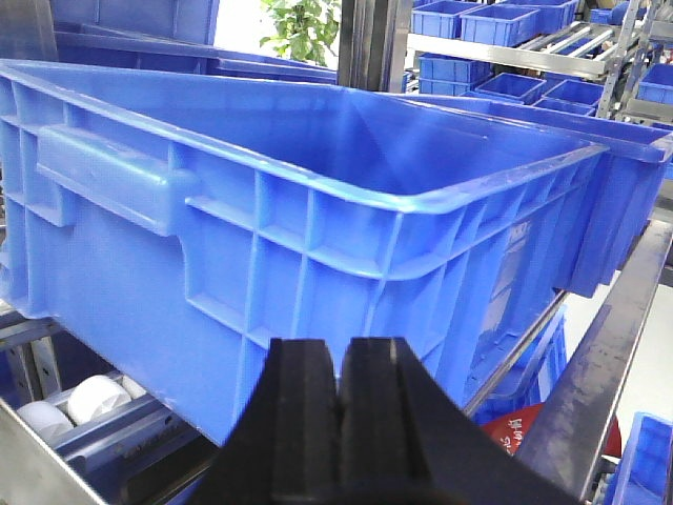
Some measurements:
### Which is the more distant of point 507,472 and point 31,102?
point 31,102

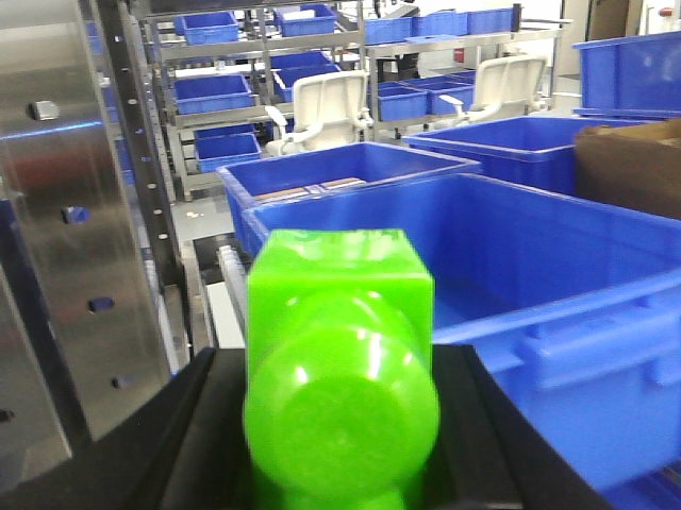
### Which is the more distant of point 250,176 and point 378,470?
point 250,176

